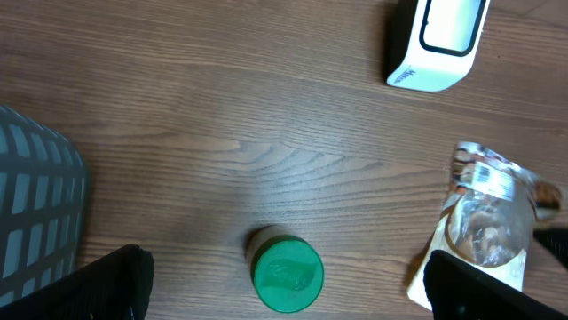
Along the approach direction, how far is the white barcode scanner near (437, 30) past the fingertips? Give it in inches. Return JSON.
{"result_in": 11.4}

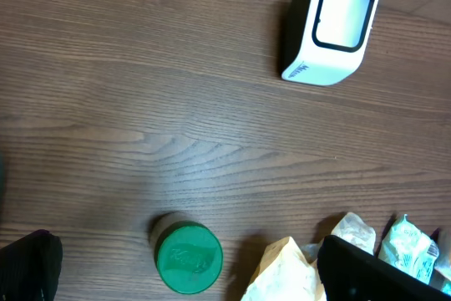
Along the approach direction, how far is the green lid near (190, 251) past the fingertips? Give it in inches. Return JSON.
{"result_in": 4.7}

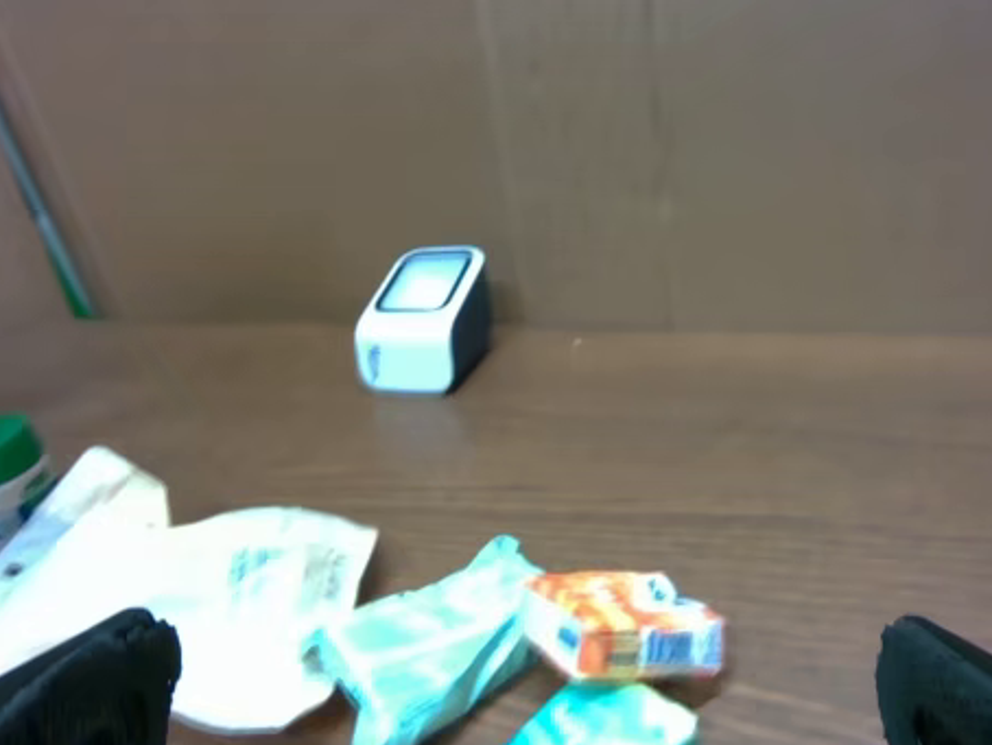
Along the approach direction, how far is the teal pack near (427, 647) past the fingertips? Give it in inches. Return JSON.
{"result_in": 6.3}

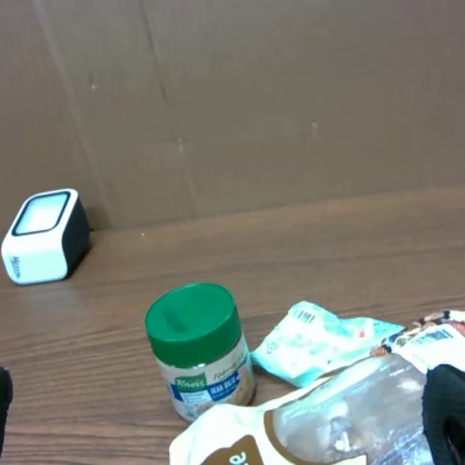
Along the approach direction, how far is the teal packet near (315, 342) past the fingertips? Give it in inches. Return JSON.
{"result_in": 7.5}

